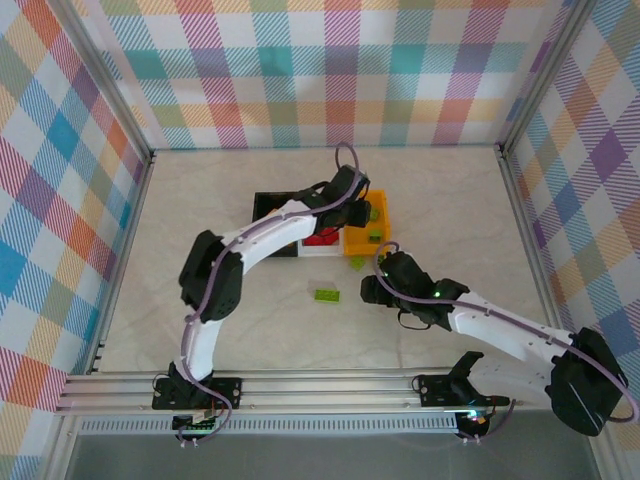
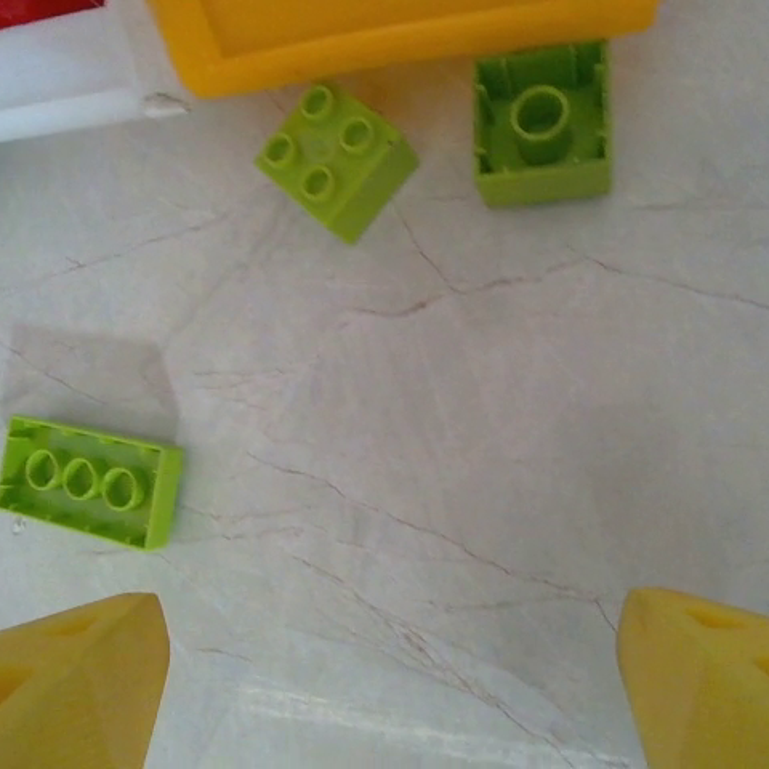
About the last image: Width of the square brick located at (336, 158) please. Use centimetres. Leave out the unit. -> 4
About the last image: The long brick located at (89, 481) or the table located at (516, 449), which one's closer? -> table
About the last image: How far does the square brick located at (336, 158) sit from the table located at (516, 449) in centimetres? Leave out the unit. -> 9
